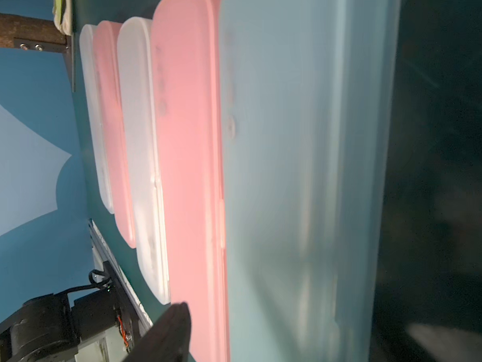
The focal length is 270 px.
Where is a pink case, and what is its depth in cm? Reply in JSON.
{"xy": [106, 31], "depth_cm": 24.8}
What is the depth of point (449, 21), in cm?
6.7
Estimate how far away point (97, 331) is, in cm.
43.8
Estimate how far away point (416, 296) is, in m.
0.083
